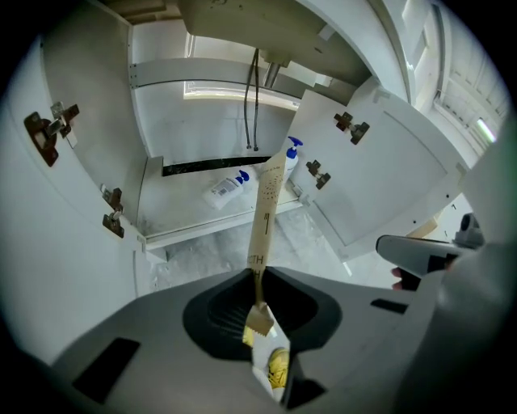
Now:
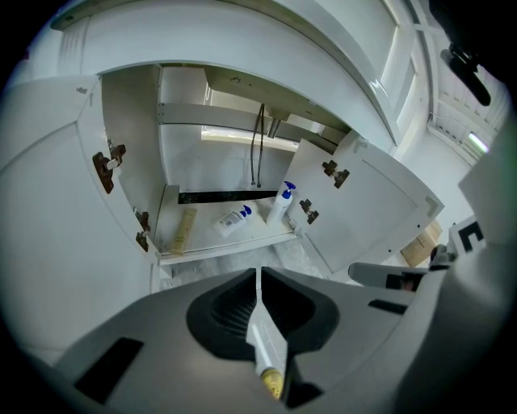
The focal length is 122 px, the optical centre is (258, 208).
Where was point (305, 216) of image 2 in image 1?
[314, 180]
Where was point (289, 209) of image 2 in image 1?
[294, 172]
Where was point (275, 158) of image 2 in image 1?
[274, 117]
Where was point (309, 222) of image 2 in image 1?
[319, 187]
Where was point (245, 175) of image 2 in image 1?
[240, 139]
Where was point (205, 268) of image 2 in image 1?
[202, 246]
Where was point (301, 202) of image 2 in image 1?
[308, 164]
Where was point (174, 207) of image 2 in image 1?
[158, 181]
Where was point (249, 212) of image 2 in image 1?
[246, 178]
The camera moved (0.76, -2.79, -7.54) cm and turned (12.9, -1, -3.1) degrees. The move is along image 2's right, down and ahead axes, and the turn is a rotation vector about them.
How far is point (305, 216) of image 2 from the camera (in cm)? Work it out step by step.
Match in image 1: (314, 180)
Lens distortion: small
Corrected for the turn = (314, 180) rotated by (-12.9, 1, 3.1) degrees = (316, 211)
Disparity in x = 316 − 305 = 11 px
Pixels from centre = 316 − 258 = 58 px
Depth = (focal length × move right − pixels from centre × move ahead) ÷ disparity = (122 × 0.76 − 58 × (-7.54)) ÷ 11 = (92.72 − (-437.32)) ÷ 11 = 530.04 ÷ 11 = 48.2 cm
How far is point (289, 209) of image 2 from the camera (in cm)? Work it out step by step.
Match in image 1: (294, 172)
Lens distortion: small
Corrected for the turn = (294, 172) rotated by (-12.9, 1, 3.1) degrees = (296, 202)
Disparity in x = 296 − 289 = 7 px, too small to triangulate
Estimated depth ≈ 58.8 cm
